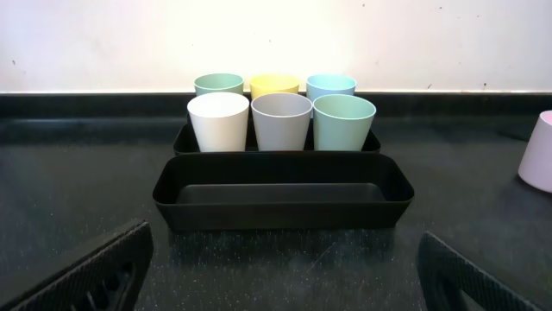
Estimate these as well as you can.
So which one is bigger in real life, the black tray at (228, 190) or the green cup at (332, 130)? The black tray
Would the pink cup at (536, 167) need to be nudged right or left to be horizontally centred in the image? Left
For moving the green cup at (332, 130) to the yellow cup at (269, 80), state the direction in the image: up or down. Up
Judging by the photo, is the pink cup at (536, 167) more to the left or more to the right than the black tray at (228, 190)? Right
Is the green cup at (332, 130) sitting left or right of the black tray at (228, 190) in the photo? Right
